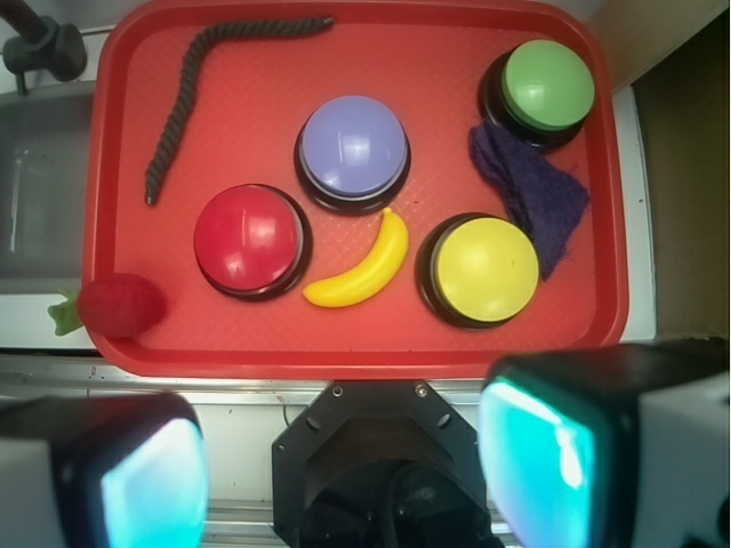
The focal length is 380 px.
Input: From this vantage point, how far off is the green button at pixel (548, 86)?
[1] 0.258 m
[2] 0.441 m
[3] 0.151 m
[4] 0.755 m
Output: [1] 0.258 m
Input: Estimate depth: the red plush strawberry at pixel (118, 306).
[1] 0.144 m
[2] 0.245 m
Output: [2] 0.245 m
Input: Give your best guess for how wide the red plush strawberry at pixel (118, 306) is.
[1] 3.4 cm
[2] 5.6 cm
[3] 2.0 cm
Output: [2] 5.6 cm
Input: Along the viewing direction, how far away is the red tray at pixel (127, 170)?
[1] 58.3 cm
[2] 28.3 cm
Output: [2] 28.3 cm
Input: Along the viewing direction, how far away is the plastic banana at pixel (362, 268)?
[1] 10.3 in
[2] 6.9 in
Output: [1] 10.3 in
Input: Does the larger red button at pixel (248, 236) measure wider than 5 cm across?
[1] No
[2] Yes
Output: [2] Yes
